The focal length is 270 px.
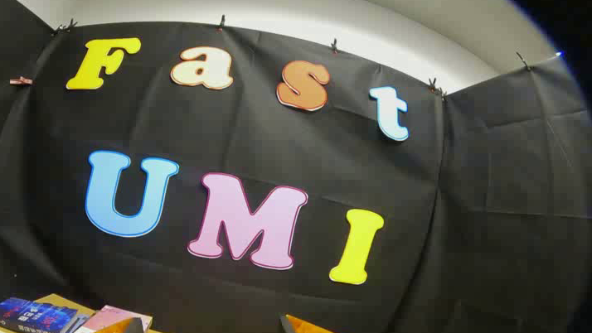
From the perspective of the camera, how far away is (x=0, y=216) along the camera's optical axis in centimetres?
62.9

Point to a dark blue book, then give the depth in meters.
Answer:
(33, 316), 0.368 meters

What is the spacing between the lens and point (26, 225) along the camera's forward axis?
70.9cm

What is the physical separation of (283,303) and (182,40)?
1.26 m

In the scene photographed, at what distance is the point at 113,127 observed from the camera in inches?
33.90

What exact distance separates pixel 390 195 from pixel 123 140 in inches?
40.26

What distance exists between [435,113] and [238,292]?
3.925 ft

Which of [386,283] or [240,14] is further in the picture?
[240,14]

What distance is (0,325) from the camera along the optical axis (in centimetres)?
25.8

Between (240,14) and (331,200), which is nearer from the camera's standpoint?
(331,200)

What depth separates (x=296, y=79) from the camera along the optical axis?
1.03 m

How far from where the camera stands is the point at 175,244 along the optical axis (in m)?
0.81

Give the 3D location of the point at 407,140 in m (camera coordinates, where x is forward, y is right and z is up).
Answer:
(1.065, 0.468, 0.137)

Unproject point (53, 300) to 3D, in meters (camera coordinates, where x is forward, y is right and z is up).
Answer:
(0.593, -0.888, -0.562)

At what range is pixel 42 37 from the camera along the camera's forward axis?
82.6 cm

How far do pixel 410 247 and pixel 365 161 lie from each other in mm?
418

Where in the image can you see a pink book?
[114,318]

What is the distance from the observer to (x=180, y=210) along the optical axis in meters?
0.84
